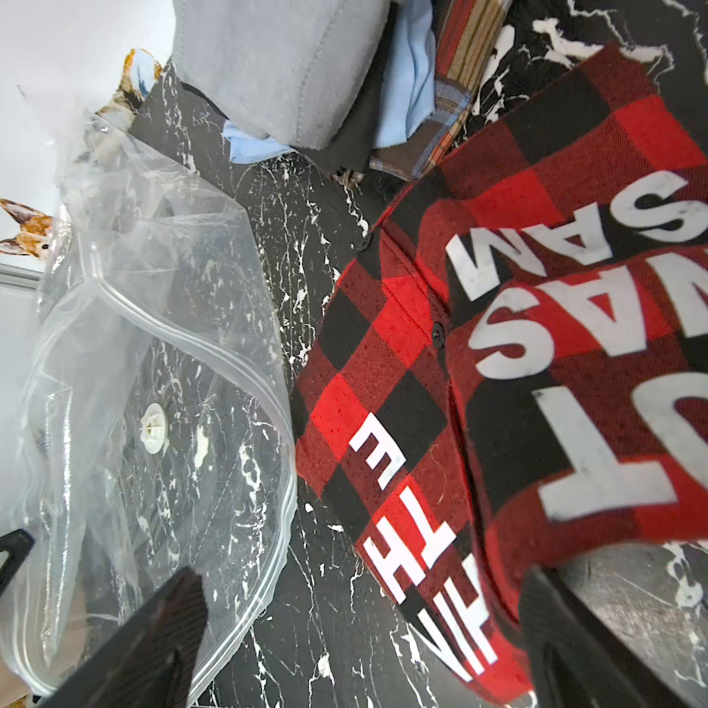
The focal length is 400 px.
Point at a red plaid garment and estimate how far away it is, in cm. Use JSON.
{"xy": [586, 372], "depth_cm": 11.7}
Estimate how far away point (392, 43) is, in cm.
23.2
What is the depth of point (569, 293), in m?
0.136
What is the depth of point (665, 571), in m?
0.175
